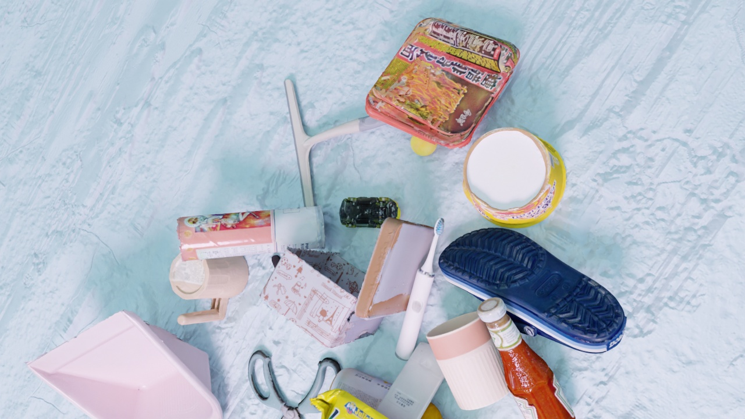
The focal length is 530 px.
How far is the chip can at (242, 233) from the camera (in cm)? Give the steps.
Edges: (178, 239), (324, 227)
Real size parallel to the image plane ≈ 22.5 cm
Size in the image = √((324 − 178)² + (239 − 227)²) = 146 px
Distance from the camera = focal length × real size / size in the image = 530 × 22.5 / 146 = 81.7 cm
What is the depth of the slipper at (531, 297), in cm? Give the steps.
Edges: (455, 239), (617, 344)
Real size parallel to the image plane ≈ 25.4 cm
Size in the image = √((617 − 455)² + (344 − 239)²) = 193 px
Distance from the camera = focal length × real size / size in the image = 530 × 25.4 / 193 = 69.8 cm
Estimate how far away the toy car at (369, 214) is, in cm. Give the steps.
Edges: (339, 212), (400, 212)
Real size parallel to the image plane ≈ 9.4 cm
Size in the image = 400 − 339 = 61 px
Distance from the camera = focal length × real size / size in the image = 530 × 9.4 / 61 = 81.7 cm
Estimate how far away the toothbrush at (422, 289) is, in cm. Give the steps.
Edges: (440, 218), (401, 359)
Real size parallel to the image plane ≈ 20.8 cm
Size in the image = √((440 − 401)² + (359 − 218)²) = 146 px
Distance from the camera = focal length × real size / size in the image = 530 × 20.8 / 146 = 75.5 cm
